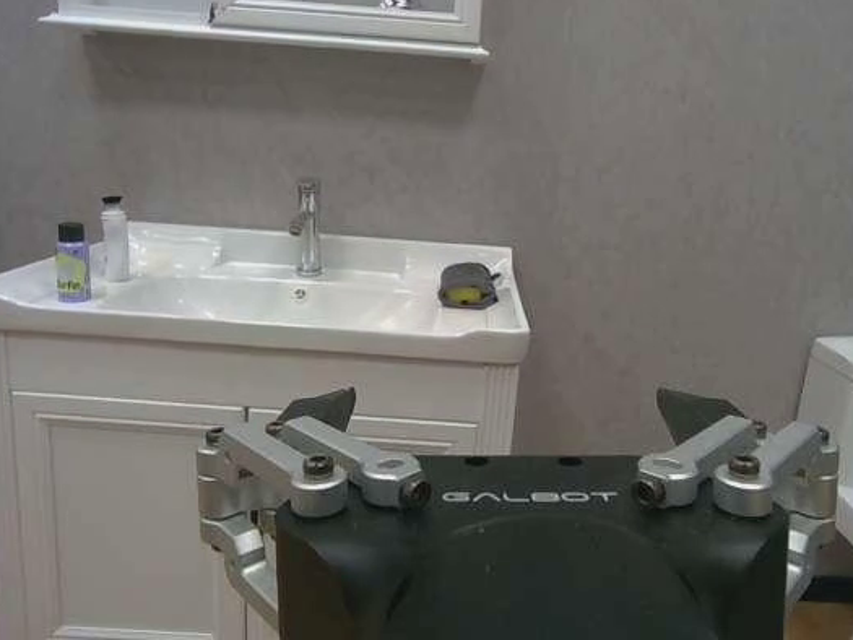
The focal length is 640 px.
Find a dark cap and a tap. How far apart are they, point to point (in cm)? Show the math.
Dark cap: at (70, 233), depth ~ 95.3 cm
Tap: at (309, 189), depth ~ 120.4 cm
Difference across the image ~ 31.1 cm
Depth difference = 120.4 - 95.3 = 25.1 cm
Straight-line distance = sqrt(difference across the image**2 + depth difference**2) = sqrt(31.1**2 + 25.1**2) = 40.0 cm
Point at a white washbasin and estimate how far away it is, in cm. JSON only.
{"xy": [221, 286], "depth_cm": 120.4}
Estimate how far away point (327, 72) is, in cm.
125.5
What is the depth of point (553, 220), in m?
1.327
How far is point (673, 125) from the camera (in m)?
1.291
